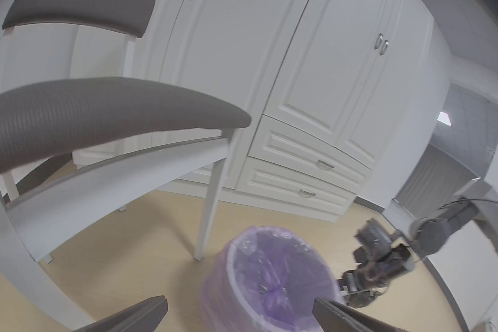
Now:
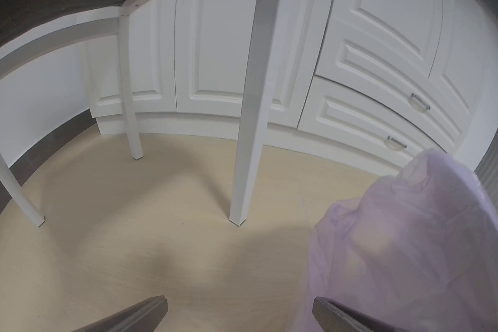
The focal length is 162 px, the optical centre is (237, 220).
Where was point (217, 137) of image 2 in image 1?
[178, 194]
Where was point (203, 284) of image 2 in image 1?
[184, 293]
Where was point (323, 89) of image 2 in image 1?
[253, 164]
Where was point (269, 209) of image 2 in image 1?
[216, 249]
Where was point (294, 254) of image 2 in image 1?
hidden
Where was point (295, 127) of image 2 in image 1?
[234, 188]
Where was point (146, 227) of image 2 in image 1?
[144, 264]
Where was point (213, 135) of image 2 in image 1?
[175, 191]
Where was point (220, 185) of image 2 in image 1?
[185, 234]
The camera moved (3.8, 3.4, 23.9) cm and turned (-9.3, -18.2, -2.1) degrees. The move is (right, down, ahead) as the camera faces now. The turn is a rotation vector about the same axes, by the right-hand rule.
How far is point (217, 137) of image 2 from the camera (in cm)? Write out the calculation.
Same point in image 1: (178, 194)
Lens distortion: too large to triangulate
Depth ≈ 53.8 cm
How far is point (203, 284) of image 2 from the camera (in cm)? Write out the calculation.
Same point in image 1: (184, 293)
Lens distortion: too large to triangulate
Depth ≈ 22.9 cm
